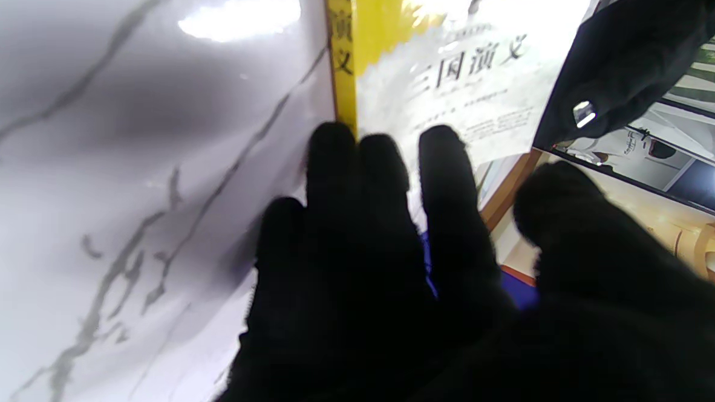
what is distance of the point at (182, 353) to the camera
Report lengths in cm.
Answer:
12.4
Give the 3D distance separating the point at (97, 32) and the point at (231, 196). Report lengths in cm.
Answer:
5.8
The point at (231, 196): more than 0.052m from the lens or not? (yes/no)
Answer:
yes
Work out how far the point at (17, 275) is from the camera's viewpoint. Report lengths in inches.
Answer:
2.6
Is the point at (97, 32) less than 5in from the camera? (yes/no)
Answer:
yes
